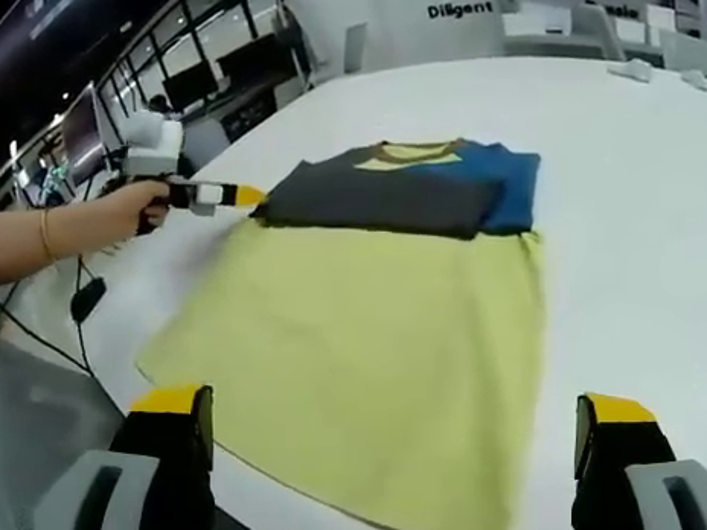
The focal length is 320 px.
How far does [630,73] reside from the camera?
47.3 cm

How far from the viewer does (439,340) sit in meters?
0.210

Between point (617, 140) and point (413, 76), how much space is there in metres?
0.664

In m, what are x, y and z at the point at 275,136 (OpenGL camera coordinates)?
(-0.198, 0.311, -0.728)

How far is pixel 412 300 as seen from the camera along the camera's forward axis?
24.3cm

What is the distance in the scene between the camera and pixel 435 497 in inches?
5.42

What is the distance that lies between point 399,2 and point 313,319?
2.752 m

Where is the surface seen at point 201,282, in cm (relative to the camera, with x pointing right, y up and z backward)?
(-18.4, -2.3, -36.0)

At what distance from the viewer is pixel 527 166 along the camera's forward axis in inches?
12.05

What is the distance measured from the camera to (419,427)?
0.172 m

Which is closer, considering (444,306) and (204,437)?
(204,437)

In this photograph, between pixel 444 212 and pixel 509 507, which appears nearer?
pixel 509 507

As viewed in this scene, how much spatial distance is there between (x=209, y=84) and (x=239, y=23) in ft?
4.175

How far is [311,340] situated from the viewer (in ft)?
0.809

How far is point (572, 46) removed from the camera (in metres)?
1.301

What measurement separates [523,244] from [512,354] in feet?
0.345

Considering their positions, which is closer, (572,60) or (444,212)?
(444,212)

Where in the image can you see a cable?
(81, 300)
